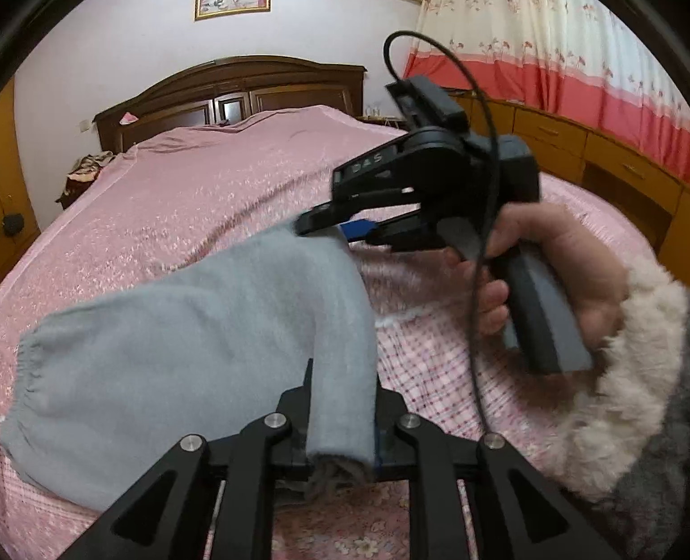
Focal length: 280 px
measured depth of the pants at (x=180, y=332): 5.8 inches
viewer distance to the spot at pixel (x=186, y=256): 10.0 inches
